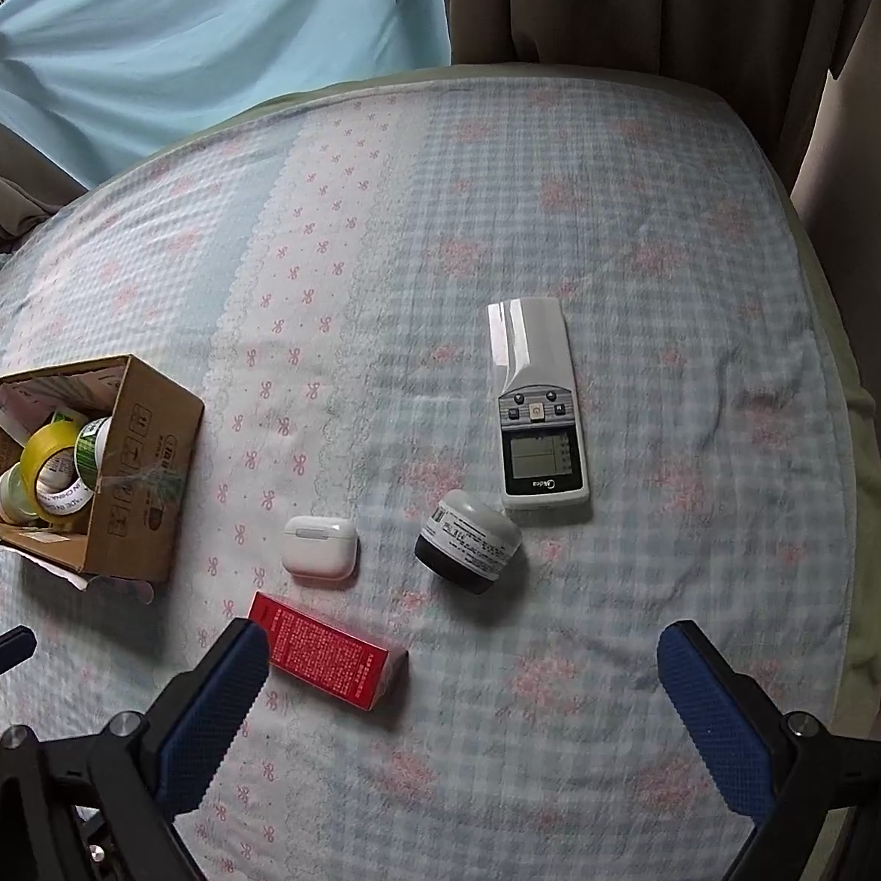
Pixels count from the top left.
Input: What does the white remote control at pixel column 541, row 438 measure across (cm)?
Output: Approx. 5.5cm
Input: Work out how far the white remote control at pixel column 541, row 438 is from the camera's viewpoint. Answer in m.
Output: Approx. 0.297m
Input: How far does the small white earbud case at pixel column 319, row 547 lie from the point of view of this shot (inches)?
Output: Approx. 12.1in
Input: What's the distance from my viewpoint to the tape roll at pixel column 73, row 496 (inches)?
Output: Approx. 13.5in
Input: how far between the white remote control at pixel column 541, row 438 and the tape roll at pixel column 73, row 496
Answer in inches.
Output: Approx. 17.6in
